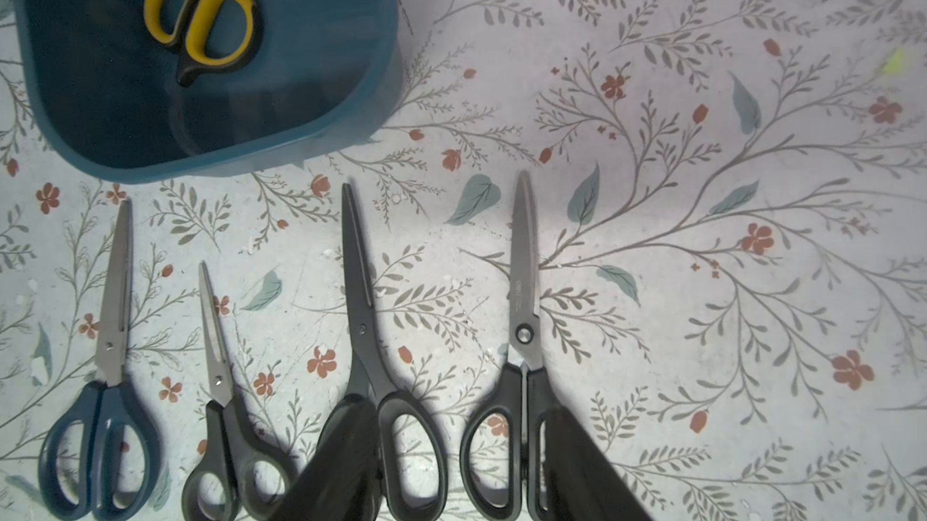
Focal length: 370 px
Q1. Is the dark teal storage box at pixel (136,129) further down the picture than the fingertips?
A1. no

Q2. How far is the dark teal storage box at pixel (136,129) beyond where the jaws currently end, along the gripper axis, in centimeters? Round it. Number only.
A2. 14

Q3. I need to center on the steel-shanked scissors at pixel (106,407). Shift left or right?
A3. left

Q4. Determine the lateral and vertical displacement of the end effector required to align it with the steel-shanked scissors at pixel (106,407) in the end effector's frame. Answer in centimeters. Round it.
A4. left 20, then down 10

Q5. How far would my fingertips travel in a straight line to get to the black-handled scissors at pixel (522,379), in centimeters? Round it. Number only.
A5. 11

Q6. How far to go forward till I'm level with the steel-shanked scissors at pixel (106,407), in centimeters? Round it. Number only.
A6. 8

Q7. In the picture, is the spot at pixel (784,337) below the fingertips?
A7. no

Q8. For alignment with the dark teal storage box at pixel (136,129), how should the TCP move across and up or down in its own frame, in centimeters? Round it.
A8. left 18, then up 4

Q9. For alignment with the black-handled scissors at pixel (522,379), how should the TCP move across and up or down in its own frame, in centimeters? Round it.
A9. right 3, then down 7

